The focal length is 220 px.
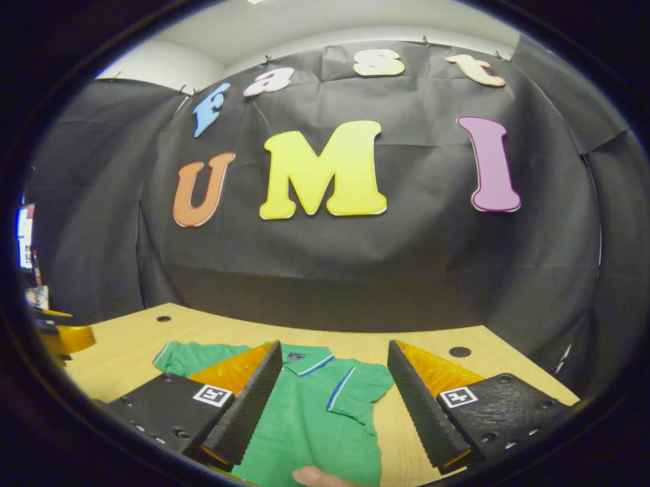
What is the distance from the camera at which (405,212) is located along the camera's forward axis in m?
0.488

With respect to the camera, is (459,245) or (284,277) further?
(284,277)

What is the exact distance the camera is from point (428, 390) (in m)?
0.068

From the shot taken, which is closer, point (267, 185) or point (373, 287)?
point (373, 287)

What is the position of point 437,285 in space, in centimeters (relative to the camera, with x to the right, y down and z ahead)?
(28.0, 12.0, 48.1)

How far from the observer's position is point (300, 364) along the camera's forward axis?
1.260 feet

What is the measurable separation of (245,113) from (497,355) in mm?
1214

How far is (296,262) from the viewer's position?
0.564 m

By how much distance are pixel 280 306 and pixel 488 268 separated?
58.5 centimetres

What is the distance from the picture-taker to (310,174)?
575mm

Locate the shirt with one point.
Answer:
[316,426]

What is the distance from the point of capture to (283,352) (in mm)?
437

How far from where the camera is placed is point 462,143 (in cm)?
43.5

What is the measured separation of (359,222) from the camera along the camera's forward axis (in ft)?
1.721

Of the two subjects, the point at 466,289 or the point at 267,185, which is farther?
the point at 267,185

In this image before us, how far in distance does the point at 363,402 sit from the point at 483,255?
466 mm

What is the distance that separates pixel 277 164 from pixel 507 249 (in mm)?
707

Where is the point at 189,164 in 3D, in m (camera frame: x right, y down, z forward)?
(-0.588, -0.386, 0.735)
